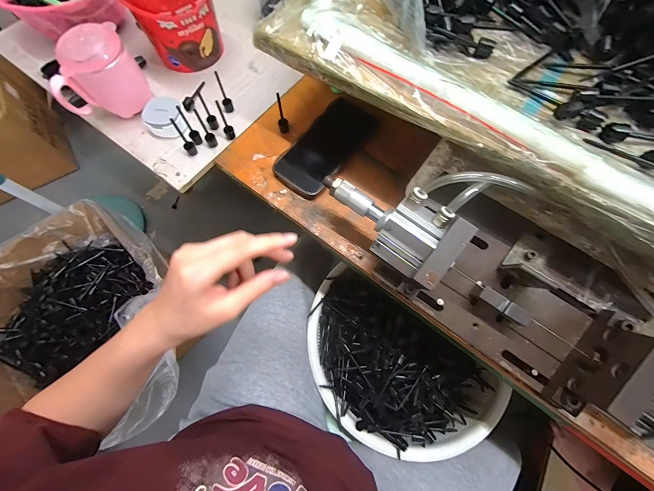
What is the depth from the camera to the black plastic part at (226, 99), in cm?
40.9
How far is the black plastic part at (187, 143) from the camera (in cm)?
38.1
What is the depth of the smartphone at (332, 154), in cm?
39.6
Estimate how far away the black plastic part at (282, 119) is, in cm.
38.8
